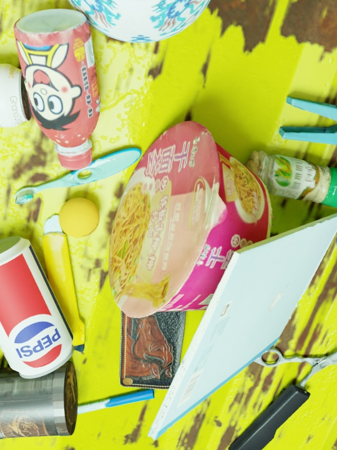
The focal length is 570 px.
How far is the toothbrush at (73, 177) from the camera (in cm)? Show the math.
Edges: (15, 202), (141, 152)
Real size parallel to the image plane ~ 13.3 cm
Apparent size = sqrt((141 - 15)**2 + (202 - 152)**2) = 136 px
Depth = focal length * real size / apparent size = 570 * 13.3 / 136 = 55.7 cm
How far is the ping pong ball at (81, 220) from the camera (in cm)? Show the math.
Edges: (58, 217), (99, 217)
Real size parallel to the image plane ~ 4.0 cm
Apparent size = 99 - 58 = 41 px
Depth = focal length * real size / apparent size = 570 * 4.0 / 41 = 55.6 cm
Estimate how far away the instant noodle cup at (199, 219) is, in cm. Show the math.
Edges: (245, 166), (119, 308)
Real size parallel to the image plane ~ 17.2 cm
Apparent size = sqrt((245 - 119)**2 + (308 - 166)**2) = 190 px
Depth = focal length * real size / apparent size = 570 * 17.2 / 190 = 51.6 cm
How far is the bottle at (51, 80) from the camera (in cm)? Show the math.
Edges: (47, 10), (76, 170)
Real size parallel to the image plane ~ 14.4 cm
Apparent size = sqrt((76 - 47)**2 + (170 - 10)**2) = 163 px
Depth = focal length * real size / apparent size = 570 * 14.4 / 163 = 50.4 cm
